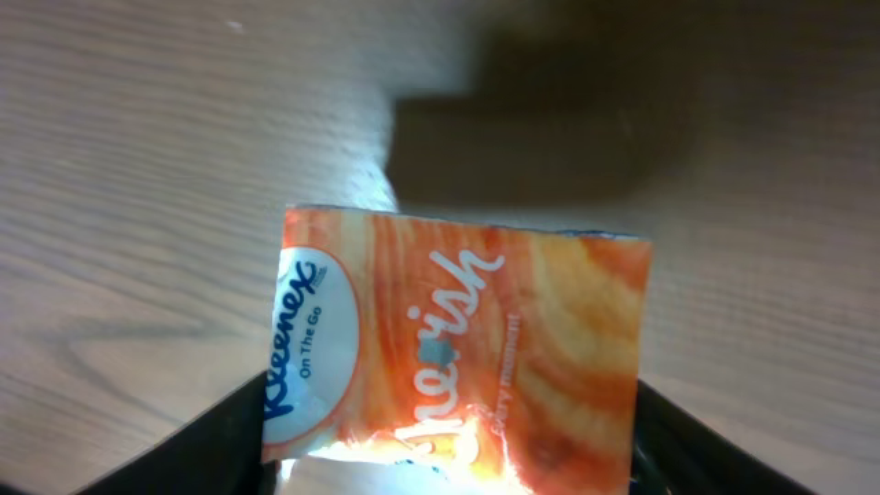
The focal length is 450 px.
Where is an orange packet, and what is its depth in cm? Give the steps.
Position in the image: (454, 362)
Opposite edges: (273, 336), (636, 371)
Size in pixels = √((636 - 273)² + (371 - 336)²) = 365 px
Real size ≈ 5.7 cm
Depth = focal length · real size / size in pixels = 450 · 5.7 / 365 = 7.0 cm
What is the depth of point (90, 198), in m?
0.16
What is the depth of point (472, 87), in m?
0.12
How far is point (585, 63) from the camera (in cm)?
10.6
